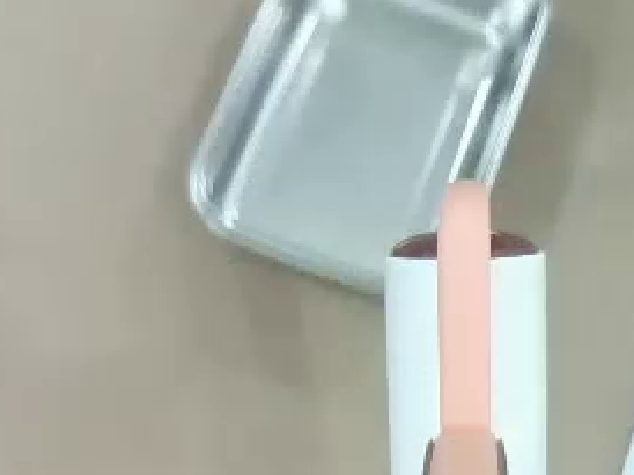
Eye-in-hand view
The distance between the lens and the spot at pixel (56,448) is 15.0 inches.
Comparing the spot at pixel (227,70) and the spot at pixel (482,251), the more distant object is the spot at pixel (227,70).
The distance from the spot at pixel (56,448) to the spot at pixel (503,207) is 9.9 inches.
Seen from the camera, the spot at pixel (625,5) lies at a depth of 18.2 inches.
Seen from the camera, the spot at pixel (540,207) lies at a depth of 16.8 inches.
